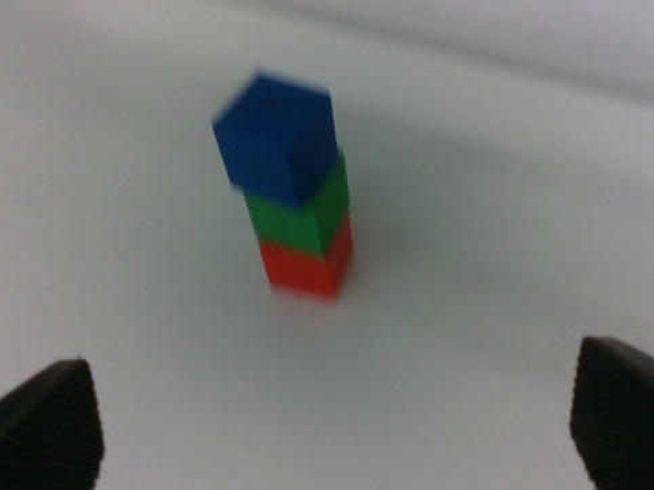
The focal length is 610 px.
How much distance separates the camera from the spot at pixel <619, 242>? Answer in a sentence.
The z-distance from the camera to the spot at pixel <619, 242> is 45.8 cm.

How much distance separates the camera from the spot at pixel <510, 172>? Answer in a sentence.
The z-distance from the camera to the spot at pixel <510, 172> is 51.2 cm.

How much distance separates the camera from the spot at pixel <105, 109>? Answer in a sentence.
The z-distance from the camera to the spot at pixel <105, 109> is 58.8 cm.

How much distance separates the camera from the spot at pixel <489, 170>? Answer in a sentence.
The z-distance from the camera to the spot at pixel <489, 170> is 51.4 cm.

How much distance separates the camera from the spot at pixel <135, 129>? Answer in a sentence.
The z-distance from the camera to the spot at pixel <135, 129> is 56.8 cm.

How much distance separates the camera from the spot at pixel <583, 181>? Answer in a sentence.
The z-distance from the camera to the spot at pixel <583, 181> is 50.0 cm.

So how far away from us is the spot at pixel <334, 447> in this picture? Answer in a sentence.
The estimated depth of the spot at pixel <334, 447> from the camera is 37.7 cm.

